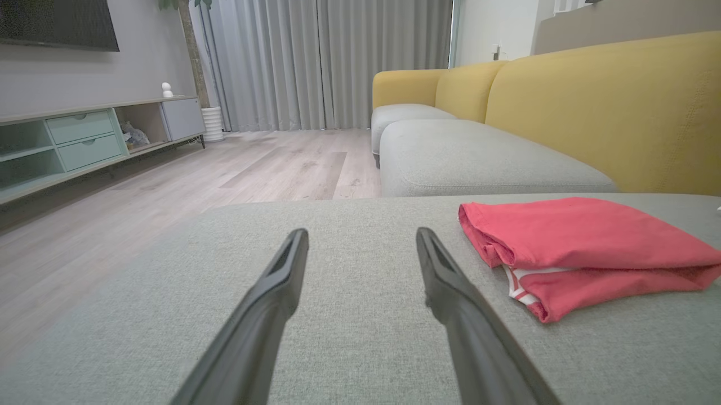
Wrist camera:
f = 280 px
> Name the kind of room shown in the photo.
A living room
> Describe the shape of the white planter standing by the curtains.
Roughly cylindrical
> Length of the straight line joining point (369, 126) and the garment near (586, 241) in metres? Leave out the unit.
3.58
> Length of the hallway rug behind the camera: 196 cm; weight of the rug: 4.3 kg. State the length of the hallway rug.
The hallway rug is 196 cm long.
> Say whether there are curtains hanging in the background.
Yes, there are.
